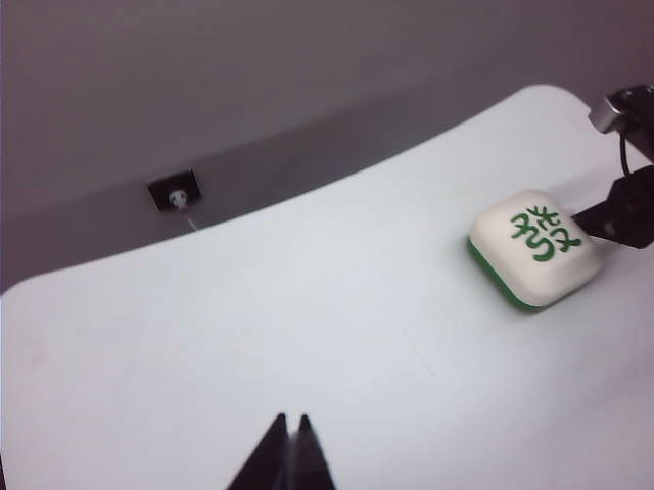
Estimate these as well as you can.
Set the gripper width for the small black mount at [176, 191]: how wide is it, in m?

I'd estimate 0.086 m.

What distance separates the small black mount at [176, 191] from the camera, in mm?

That's 905 mm.

